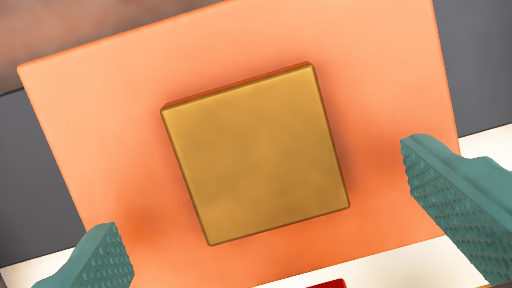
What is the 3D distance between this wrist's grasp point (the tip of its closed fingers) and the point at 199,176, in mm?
27

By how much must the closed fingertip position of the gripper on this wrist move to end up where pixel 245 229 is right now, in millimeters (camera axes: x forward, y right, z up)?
(8, -7, -9)

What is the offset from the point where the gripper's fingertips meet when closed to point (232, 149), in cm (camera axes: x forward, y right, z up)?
(-0.1, -1.1, 2.3)

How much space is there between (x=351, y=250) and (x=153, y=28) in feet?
0.403

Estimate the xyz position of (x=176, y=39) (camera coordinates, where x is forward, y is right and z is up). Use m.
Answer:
(0.183, -0.030, 0.040)

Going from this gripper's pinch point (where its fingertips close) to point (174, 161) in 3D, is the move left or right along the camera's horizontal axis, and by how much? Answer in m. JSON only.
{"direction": "left", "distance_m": 0.036}

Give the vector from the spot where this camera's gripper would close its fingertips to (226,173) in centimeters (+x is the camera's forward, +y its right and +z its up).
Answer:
(0.1, -1.4, 1.3)

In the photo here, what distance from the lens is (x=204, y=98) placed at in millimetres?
178

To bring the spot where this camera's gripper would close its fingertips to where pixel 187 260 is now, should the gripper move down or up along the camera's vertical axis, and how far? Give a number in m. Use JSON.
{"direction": "down", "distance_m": 0.026}

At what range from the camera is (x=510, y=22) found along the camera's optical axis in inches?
10.29

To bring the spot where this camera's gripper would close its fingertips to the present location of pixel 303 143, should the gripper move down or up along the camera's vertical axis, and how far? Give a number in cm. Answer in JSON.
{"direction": "up", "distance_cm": 2.5}

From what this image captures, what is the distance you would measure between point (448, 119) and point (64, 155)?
0.509 feet

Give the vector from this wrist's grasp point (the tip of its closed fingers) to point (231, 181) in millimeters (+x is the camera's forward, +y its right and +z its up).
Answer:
(2, -12, 10)

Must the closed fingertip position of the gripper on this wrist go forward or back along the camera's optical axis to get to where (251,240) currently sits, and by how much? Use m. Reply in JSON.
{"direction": "forward", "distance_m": 0.022}

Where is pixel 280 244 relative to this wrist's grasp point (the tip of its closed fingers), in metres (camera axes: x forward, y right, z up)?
(0.023, 0.008, -0.018)

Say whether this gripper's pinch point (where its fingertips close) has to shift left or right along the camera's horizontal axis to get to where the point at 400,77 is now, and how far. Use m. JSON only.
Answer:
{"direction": "right", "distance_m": 0.054}

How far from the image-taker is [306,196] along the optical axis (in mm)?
188

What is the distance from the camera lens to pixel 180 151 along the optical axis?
0.183 meters

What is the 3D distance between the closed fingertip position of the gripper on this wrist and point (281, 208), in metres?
0.009

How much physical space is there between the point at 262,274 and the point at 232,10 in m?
0.112
